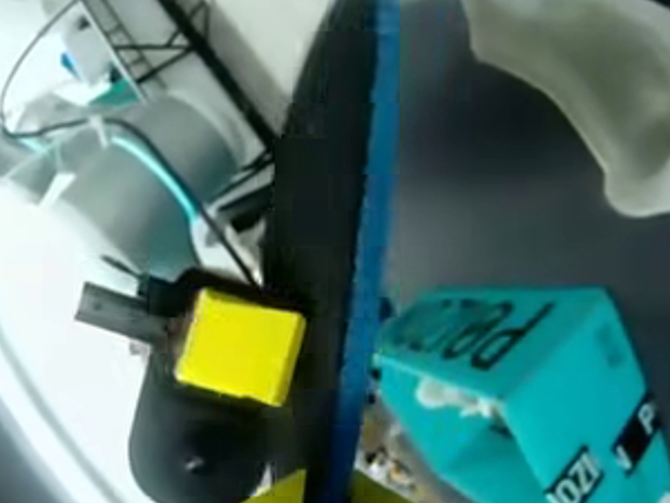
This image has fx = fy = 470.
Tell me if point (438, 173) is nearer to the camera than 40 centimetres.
no

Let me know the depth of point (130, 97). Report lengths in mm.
2666 millimetres

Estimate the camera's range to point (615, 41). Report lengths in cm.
17.7 centimetres

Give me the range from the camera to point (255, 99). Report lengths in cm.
316.3 centimetres

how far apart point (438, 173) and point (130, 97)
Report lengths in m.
2.702 metres

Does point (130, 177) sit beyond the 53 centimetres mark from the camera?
no

